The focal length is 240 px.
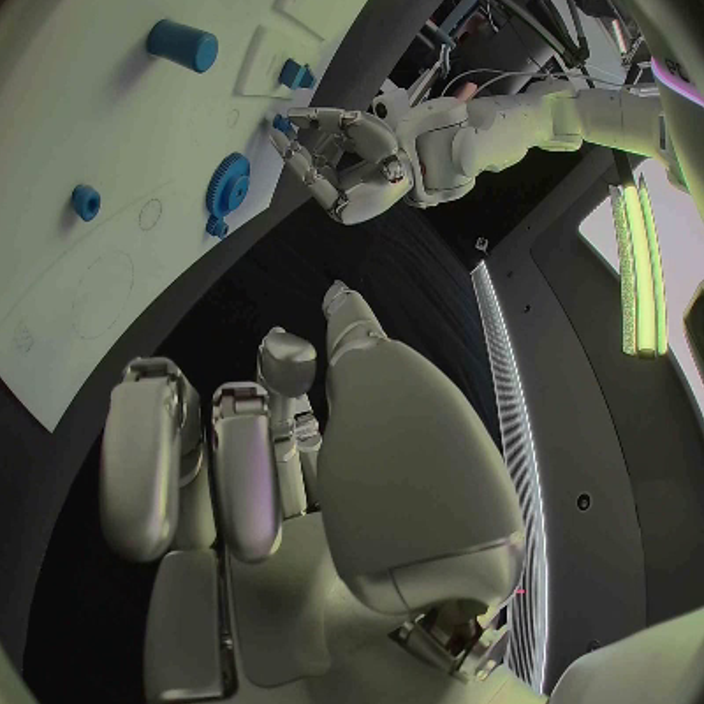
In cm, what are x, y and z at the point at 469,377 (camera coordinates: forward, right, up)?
(170.1, 90.0, -14.9)

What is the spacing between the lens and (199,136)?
14.2 centimetres

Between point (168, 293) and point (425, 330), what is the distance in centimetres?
142.7

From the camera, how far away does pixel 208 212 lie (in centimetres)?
22.2

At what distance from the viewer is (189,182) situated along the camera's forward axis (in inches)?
6.47

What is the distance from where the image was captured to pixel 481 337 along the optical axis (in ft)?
7.683

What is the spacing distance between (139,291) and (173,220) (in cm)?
6.3

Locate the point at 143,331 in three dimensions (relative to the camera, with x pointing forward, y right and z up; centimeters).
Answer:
(21.8, -24.7, 2.3)

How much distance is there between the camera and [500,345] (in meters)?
2.317

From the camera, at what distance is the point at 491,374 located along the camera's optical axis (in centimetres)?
216.4

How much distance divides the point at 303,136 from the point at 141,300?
0.327 metres

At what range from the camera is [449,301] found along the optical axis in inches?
79.95

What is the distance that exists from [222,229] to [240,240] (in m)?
0.156

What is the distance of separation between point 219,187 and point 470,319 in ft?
8.216

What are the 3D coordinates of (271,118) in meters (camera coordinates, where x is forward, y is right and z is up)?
(0.222, -0.092, 0.222)

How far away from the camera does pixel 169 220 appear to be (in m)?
0.168

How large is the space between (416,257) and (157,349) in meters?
1.898

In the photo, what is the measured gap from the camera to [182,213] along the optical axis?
0.590 feet
